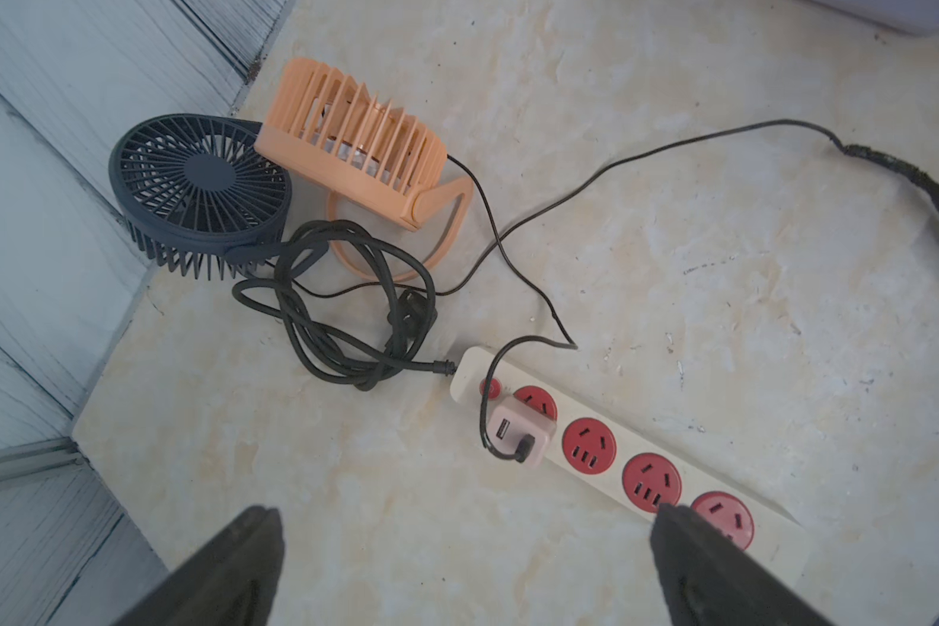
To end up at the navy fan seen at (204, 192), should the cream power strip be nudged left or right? left
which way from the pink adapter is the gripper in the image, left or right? left
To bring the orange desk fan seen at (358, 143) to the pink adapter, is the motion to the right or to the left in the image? right
